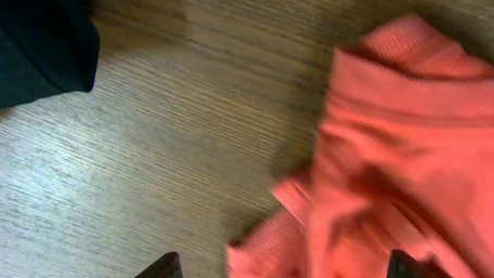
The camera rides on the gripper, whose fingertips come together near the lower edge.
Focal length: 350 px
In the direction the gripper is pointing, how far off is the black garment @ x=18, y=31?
~5.3 cm
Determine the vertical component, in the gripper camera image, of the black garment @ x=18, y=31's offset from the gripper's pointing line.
5.5 cm up
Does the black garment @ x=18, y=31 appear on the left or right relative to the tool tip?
left
